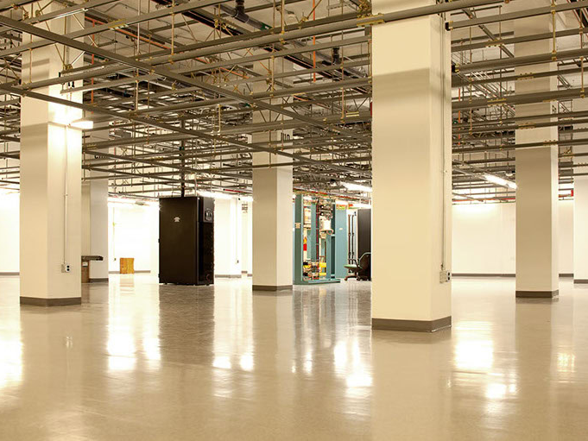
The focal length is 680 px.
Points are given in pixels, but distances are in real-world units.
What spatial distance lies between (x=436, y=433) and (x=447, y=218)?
19.7 ft

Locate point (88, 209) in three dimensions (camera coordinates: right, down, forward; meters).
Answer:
(-7.17, -0.39, 23.98)

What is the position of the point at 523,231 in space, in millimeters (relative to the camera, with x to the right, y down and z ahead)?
(5359, 262, 15849)

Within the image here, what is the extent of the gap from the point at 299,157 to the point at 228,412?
13086mm

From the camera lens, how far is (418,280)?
356 inches

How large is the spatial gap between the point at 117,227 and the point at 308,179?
53.2 feet

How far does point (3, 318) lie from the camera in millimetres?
10993

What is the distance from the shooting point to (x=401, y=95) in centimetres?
928

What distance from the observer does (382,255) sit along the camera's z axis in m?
9.33

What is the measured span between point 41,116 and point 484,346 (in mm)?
10110

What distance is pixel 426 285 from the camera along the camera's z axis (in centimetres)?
898

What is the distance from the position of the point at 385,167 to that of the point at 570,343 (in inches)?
128

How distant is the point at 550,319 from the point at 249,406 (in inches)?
300

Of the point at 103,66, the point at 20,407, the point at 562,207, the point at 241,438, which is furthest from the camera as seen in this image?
the point at 562,207

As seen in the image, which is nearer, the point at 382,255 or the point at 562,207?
the point at 382,255

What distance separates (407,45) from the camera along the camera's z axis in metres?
9.30

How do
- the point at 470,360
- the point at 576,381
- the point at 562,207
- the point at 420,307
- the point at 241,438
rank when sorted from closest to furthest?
the point at 241,438 → the point at 576,381 → the point at 470,360 → the point at 420,307 → the point at 562,207

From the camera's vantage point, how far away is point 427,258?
8977 millimetres

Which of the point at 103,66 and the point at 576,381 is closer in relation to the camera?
the point at 576,381

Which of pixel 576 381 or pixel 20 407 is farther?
pixel 576 381

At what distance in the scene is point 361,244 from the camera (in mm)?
30512

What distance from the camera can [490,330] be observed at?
927cm

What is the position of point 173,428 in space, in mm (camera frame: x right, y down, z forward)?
(-702, 1210, 3988)
